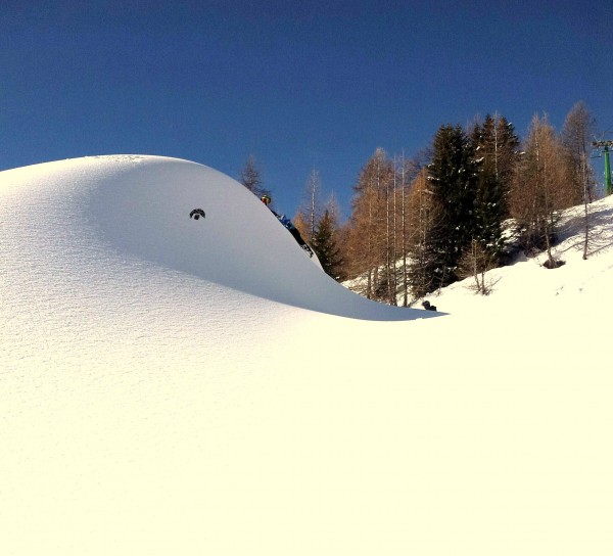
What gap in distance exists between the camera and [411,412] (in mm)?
2492

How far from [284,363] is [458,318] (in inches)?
114

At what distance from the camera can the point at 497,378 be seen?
2.86 metres

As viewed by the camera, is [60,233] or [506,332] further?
[60,233]

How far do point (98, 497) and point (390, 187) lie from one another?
20677mm

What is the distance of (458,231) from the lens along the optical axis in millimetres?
18609

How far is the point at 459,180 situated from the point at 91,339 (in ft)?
64.9

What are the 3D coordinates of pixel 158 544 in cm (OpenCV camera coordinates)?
(-65, 118, 154)

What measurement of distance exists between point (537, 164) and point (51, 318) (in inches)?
827

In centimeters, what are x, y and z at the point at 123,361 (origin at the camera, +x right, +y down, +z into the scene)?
(-158, 72, 298)

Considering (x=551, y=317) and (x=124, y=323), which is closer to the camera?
(x=124, y=323)

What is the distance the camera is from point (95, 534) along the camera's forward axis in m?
1.56

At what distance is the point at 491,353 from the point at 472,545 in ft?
7.54

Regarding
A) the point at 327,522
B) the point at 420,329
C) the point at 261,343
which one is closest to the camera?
the point at 327,522

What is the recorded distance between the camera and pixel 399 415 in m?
2.47

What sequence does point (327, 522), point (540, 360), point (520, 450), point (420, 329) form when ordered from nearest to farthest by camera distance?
point (327, 522) < point (520, 450) < point (540, 360) < point (420, 329)

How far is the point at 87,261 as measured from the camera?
4453 mm

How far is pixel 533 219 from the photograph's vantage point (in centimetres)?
1731

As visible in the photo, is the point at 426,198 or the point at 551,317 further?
the point at 426,198

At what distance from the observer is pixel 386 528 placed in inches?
61.6

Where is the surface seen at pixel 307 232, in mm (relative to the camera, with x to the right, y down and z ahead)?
(36, -3210, 24469)

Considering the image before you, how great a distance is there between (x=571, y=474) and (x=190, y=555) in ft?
6.02

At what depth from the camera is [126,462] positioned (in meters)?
1.98
